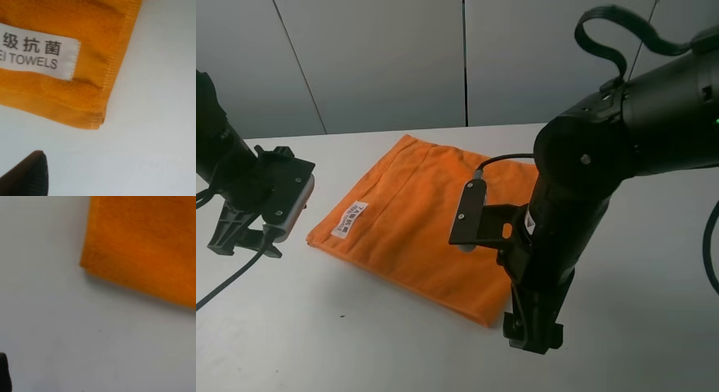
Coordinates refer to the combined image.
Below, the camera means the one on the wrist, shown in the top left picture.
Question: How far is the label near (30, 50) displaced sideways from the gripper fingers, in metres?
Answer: left 0.058 m

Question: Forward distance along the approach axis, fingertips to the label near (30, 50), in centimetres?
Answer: 5.5 cm

